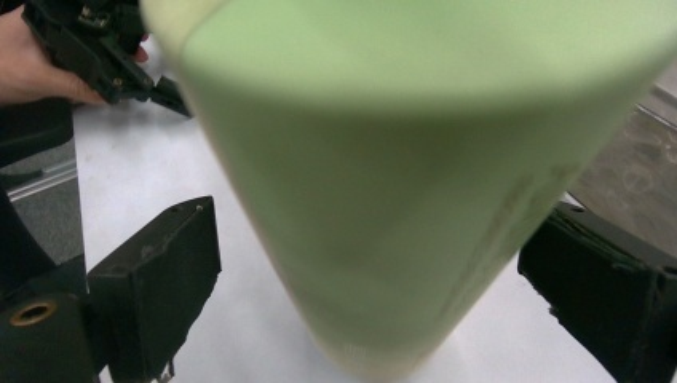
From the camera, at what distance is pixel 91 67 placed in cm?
25.5

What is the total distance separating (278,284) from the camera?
0.211 metres

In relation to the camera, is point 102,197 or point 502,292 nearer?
point 502,292

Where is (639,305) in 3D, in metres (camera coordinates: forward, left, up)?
(0.063, -0.055, -0.021)

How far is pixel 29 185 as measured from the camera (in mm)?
1164

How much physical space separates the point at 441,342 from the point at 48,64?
1.119 feet

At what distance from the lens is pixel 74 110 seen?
0.326 metres

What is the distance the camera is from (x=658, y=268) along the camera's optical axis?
62mm

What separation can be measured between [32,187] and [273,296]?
4.502ft

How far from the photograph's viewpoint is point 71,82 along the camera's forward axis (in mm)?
272

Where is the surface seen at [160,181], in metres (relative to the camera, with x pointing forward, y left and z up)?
(0.268, 0.137, 0.009)

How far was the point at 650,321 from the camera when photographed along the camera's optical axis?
0.062m

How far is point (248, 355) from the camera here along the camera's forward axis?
0.619ft

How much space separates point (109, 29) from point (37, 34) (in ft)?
0.149

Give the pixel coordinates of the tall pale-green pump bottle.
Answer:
[399,174]

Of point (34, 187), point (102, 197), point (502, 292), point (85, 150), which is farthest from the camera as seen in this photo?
point (34, 187)

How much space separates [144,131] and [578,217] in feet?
1.056

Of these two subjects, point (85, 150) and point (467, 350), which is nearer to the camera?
point (467, 350)
